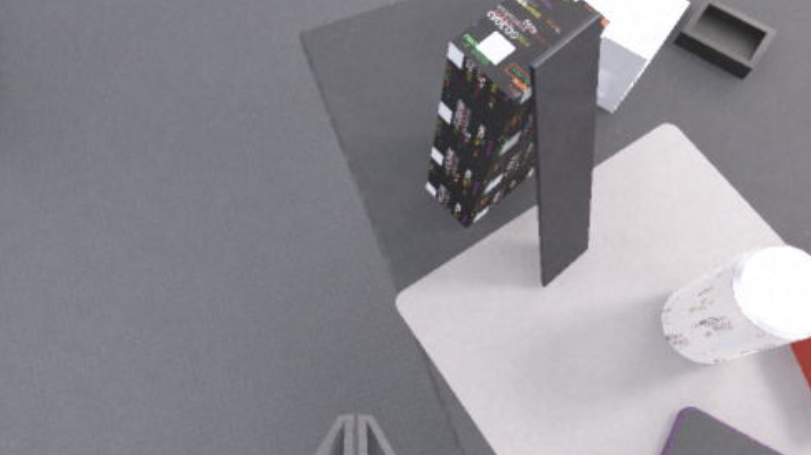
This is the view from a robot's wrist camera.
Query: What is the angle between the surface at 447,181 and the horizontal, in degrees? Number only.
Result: 90
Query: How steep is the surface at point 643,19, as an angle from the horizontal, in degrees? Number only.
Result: 0
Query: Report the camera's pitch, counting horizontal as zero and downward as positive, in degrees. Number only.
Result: 70
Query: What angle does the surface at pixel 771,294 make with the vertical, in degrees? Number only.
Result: 90
